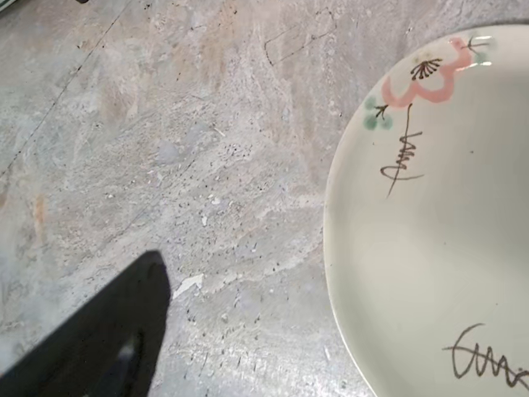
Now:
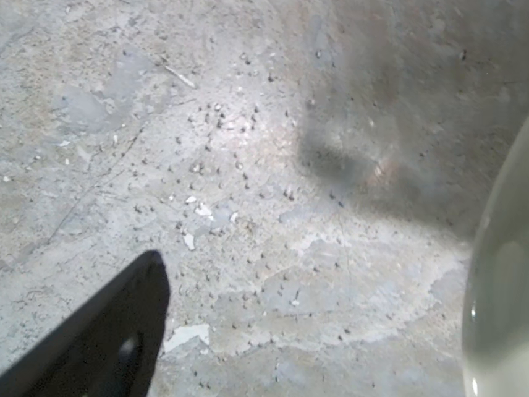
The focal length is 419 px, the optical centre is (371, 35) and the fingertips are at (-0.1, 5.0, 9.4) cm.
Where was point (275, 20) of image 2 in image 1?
[267, 104]
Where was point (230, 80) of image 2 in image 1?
[242, 132]
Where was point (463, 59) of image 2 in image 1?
[340, 116]
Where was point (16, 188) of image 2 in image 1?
[114, 201]
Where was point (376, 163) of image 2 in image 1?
[302, 166]
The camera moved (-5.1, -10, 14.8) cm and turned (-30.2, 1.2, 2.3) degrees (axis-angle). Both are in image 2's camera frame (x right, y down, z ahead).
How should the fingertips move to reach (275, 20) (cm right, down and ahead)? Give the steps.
In image 1: (267, 104)
Lens distortion: small, but non-square pixels can throw off triangulation
Depth ≈ 12.3 cm
Right of the camera = (x − centre x) × depth / focal length = (275 − 371) × 12.3 / 419 = -2.8 cm
Down from the camera = (y − centre y) × depth / focal length = (20 − 35) × 12.3 / 419 = -0.4 cm
From the fingertips = (right, down, depth) − fingertips = (-2.8, -0.4, 12.3) − (-0.1, 5.0, 9.4) = (-2.7, -5.4, 2.9) cm
If I closed now, would that point be between the fingertips? no
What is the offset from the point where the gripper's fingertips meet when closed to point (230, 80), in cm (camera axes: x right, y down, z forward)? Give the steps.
In image 1: (242, 132)
Lens distortion: small
With the camera's turn undone = (242, 132) rotated by (30.2, -1.2, -2.3) degrees = (229, -89)
Disparity in y = -89 − 80 = -169 px
Pixels from centre = -89 − 35 = -124 px
Depth = (focal length × move down − pixels from centre × move ahead) / disparity = (419 × (-10) − (-124) × 14.8) / (-169) = (-4190 − (-1835.2)) / (-169) = -2354.8 / (-169) = 13.9 cm
Right of the camera = (x − centre x) × depth / focal length = (230 − 371) × 13.9 / 419 = -4.7 cm
Down from the camera = (y − centre y) × depth / focal length = (80 − 35) × 13.9 / 419 = 1.5 cm
From the fingertips = (right, down, depth) − fingertips = (-4.7, 1.5, 13.9) − (-0.1, 5.0, 9.4) = (-4.6, -3.5, 4.5) cm
If I closed now, would that point be between the fingertips? no
